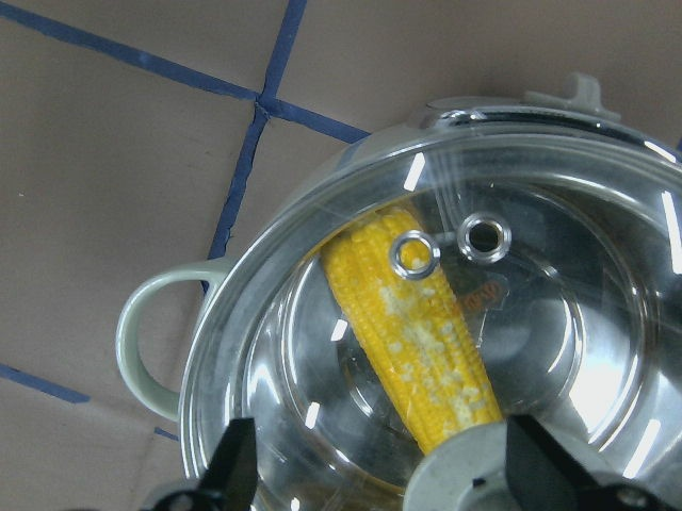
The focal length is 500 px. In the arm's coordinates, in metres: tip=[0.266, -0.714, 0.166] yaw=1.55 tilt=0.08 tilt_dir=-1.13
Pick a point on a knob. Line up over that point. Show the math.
Knob: at (469, 468)
Spot straight below the gripper: (379, 363)
Offset right in the image ≈ 0.026 m
Offset up in the image ≈ -0.004 m
Image right, in the arm's axes = (cos(yaw), sin(yaw)) = (cos(1.55), sin(1.55)) = (0.021, 1.000)
Image up, in the arm's axes = (-sin(yaw), cos(yaw)) = (-1.000, 0.021)
Move = offset right × image right + offset up × image up = 0.026 × (0.021, 1.000) + (-0.004) × (-1.000, 0.021) = (0.005, 0.026) m
New position = tip + move = (0.266, -0.714) + (0.005, 0.026) = (0.271, -0.688) m
Length of the move = √(0.005² + 0.026²) = 0.026 m
Lined up already (within 0.02 m)? 0.026 ≥ 0.02, so no
